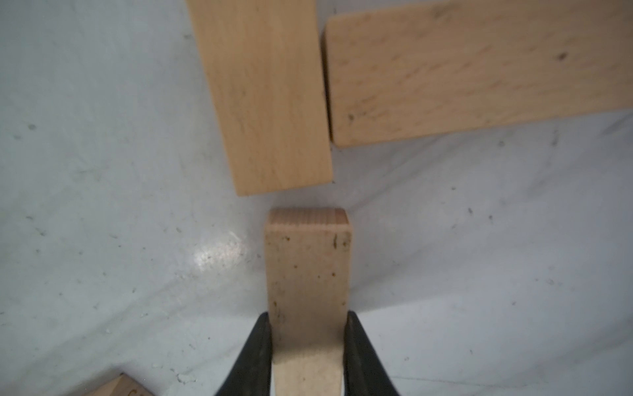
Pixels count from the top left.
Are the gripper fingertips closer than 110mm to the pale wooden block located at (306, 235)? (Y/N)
Y
